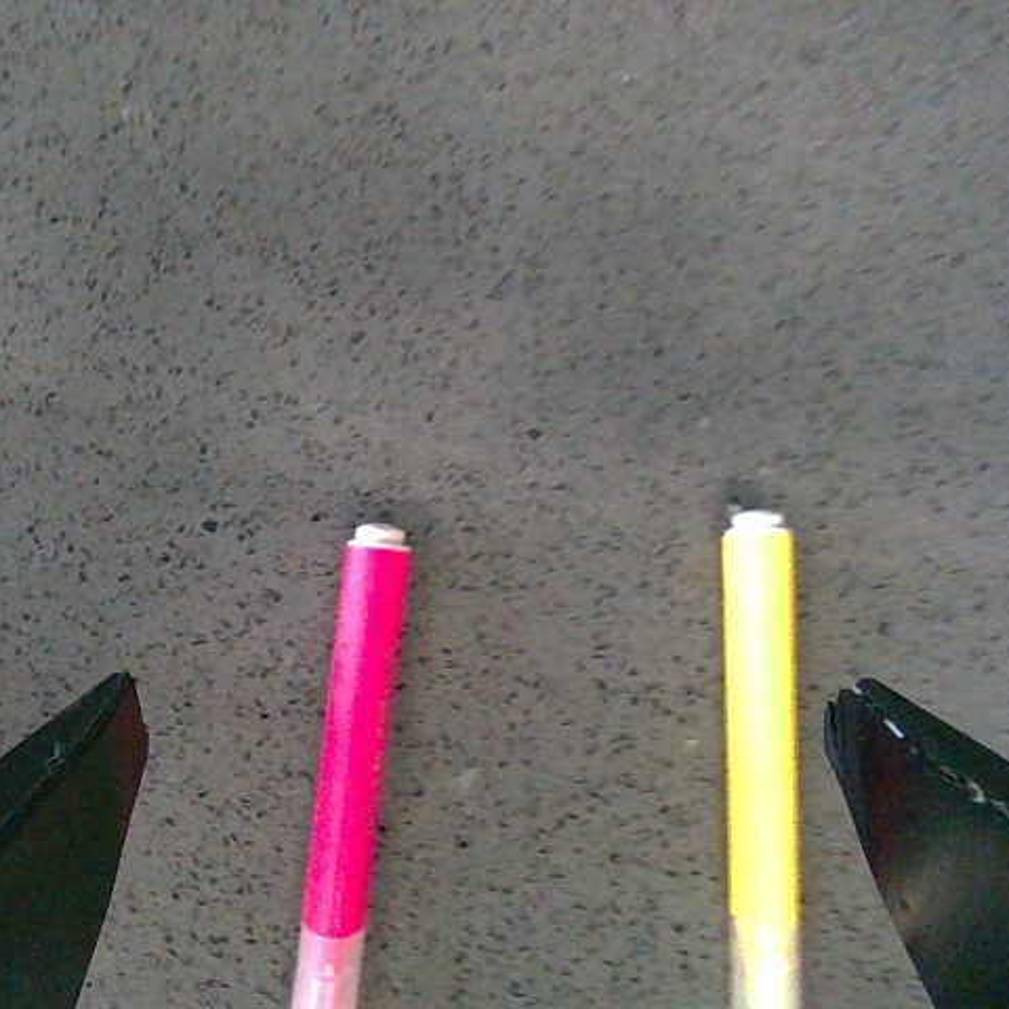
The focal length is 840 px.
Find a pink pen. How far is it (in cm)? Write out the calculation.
Position in the image: (371, 610)
Edges: (321, 764), (381, 772)
Apparent span = √((381 - 321)² + (772 - 764)²) = 61 px
Physical span ≈ 1.4 cm
Depth = focal length · physical span / apparent span = 840 · 1.4 / 61 = 19.3 cm
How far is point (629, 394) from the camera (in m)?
0.214
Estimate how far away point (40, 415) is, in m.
0.218
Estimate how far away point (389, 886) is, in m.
0.204
